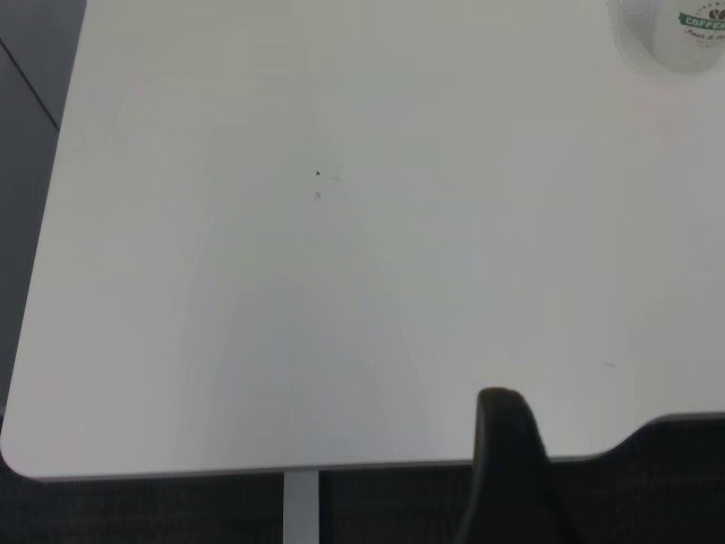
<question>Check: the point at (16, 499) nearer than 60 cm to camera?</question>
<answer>no</answer>
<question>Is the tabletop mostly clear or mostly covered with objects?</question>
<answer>Mostly clear</answer>
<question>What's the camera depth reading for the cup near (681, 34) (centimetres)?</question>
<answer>57.2 cm</answer>
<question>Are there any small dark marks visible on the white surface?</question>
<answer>Yes, there are a few small dark marks on the white surface.</answer>
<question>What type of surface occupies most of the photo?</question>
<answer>A plain white tabletop with rounded corners occupies most of the photo.</answer>
